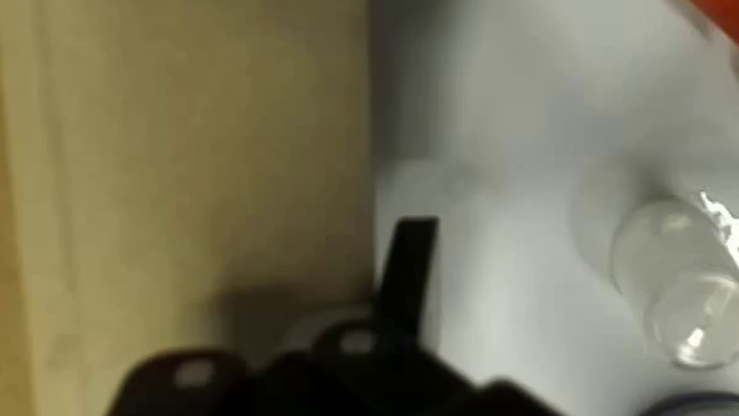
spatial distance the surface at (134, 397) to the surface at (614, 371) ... 12.3cm
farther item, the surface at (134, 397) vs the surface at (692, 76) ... the surface at (692, 76)
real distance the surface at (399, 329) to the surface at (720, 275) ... 9.6cm
